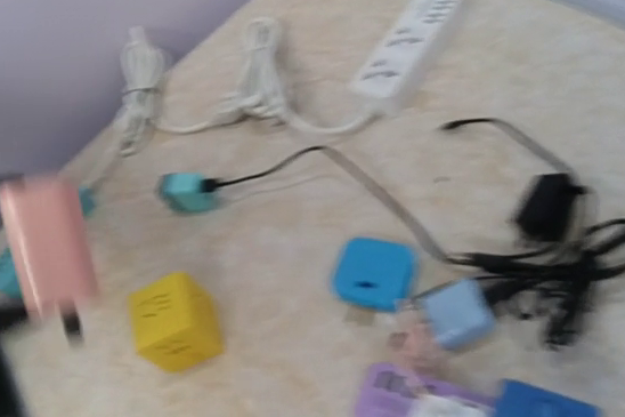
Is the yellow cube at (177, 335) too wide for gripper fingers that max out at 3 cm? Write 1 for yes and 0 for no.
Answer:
1
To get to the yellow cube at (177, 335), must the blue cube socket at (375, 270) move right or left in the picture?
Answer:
Left
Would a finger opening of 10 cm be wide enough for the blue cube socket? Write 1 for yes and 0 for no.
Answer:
1
